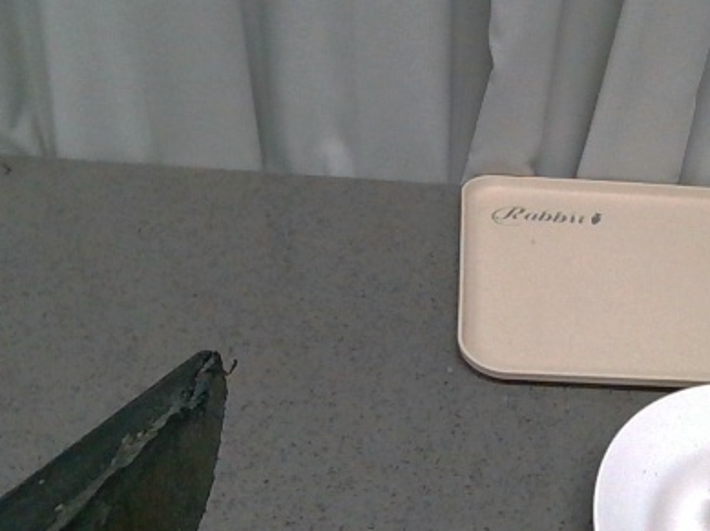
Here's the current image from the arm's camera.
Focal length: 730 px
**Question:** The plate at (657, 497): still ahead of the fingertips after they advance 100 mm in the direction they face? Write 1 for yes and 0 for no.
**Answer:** 1

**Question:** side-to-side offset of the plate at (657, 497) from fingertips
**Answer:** Right: 4.1 in.

